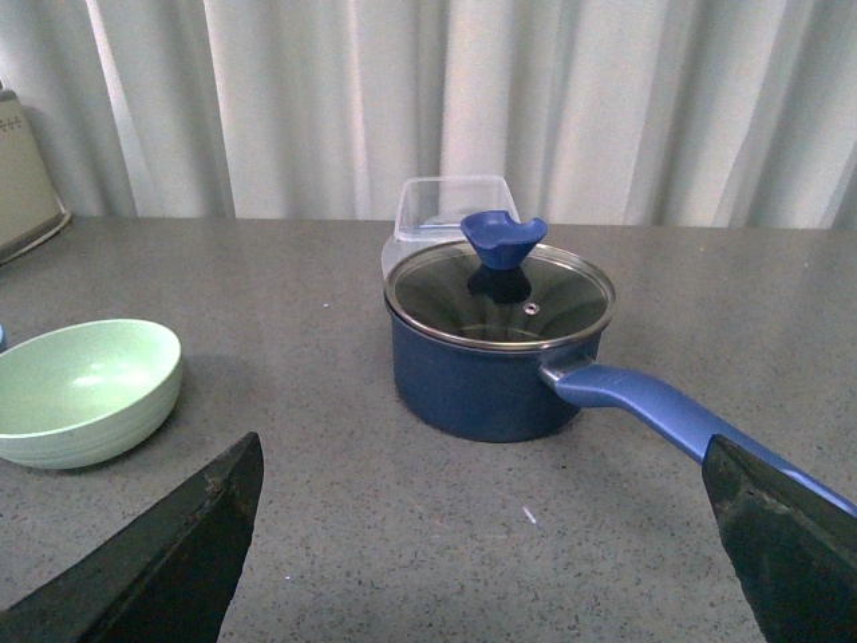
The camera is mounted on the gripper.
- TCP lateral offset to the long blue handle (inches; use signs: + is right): 4
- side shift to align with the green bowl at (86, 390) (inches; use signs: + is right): -11
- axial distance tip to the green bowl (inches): 10
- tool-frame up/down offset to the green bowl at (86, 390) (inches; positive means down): 7
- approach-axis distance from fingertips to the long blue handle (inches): 4
